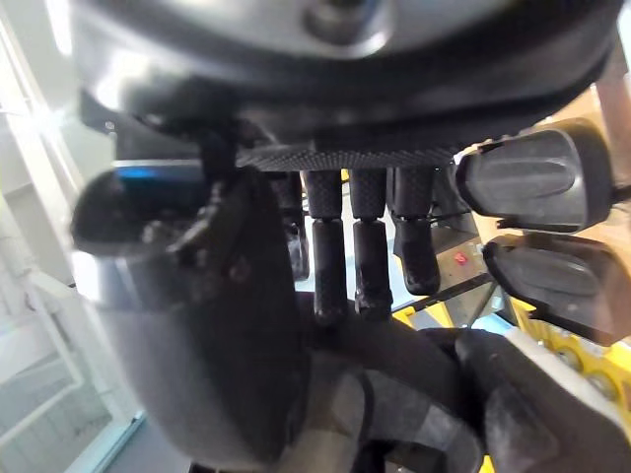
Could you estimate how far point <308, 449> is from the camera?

3.5 inches

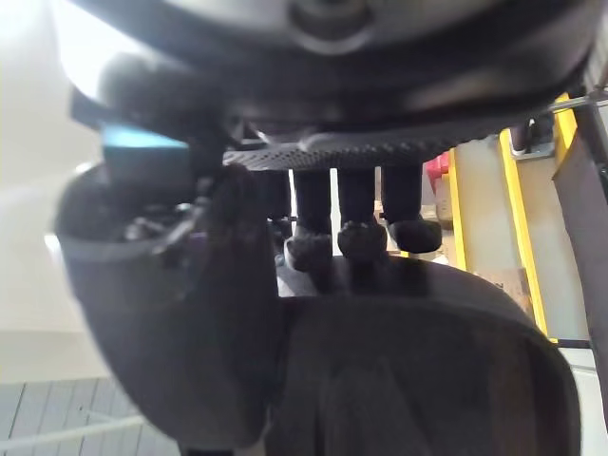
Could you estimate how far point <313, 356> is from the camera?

3.0 inches

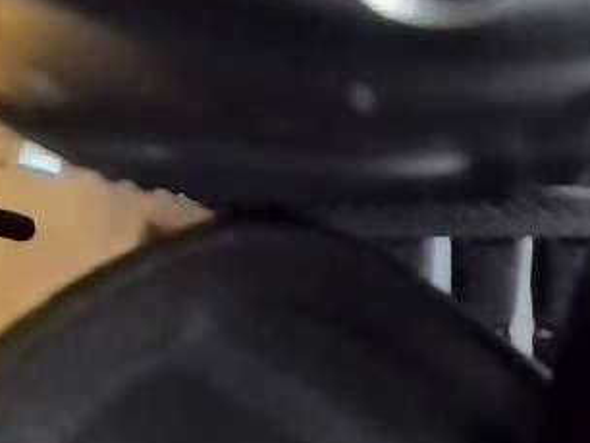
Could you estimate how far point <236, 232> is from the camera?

3.0 inches

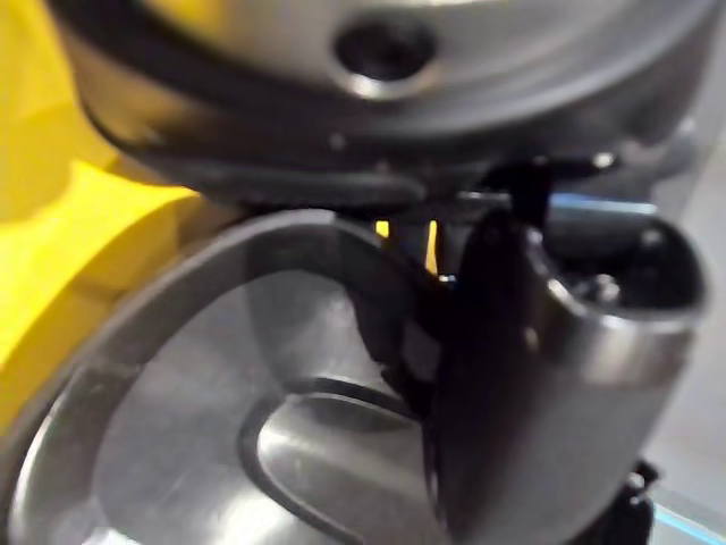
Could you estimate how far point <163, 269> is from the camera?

3.0 inches

